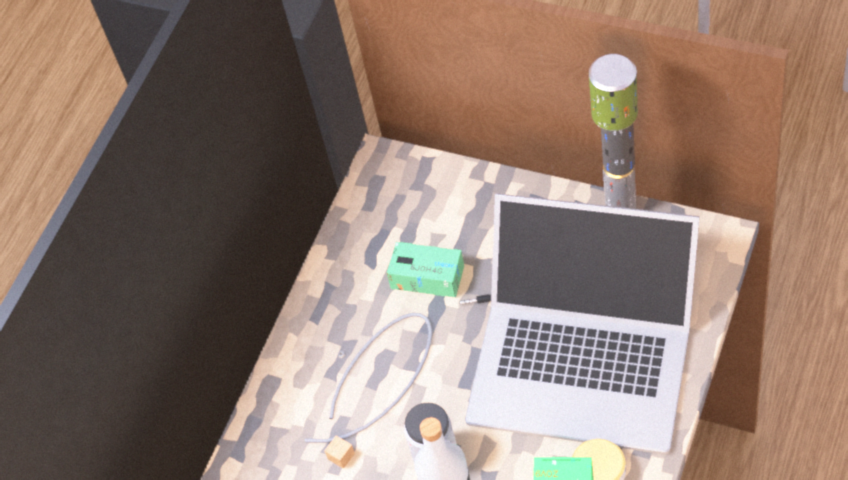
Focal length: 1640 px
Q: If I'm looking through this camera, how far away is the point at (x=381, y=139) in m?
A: 3.0 m.
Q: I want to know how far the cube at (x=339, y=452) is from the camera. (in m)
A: 2.6 m.
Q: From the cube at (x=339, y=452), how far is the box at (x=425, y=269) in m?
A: 0.4 m.
